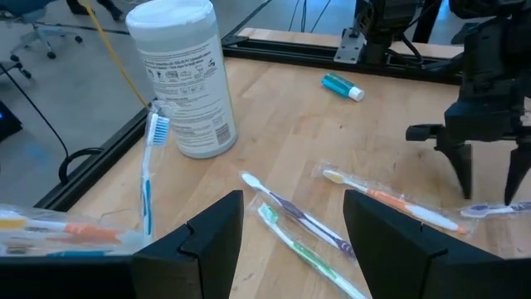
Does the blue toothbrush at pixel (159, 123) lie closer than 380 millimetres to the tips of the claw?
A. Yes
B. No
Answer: A. Yes
